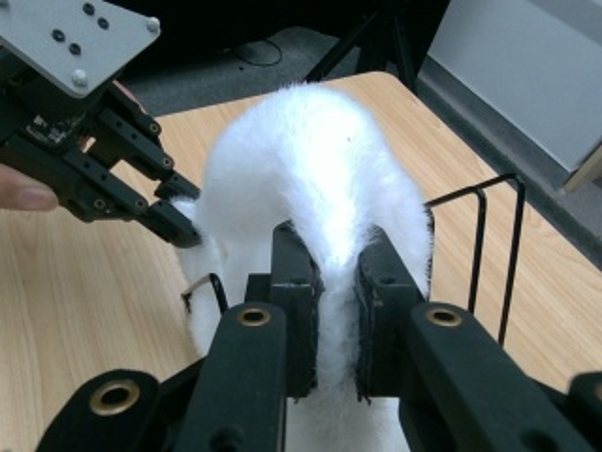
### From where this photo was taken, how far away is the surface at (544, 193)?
Approx. 53.0 inches

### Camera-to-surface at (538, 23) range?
Approx. 49.1 inches

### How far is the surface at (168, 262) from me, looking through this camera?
Approx. 13.7 inches

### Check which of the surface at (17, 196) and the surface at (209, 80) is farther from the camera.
The surface at (209, 80)

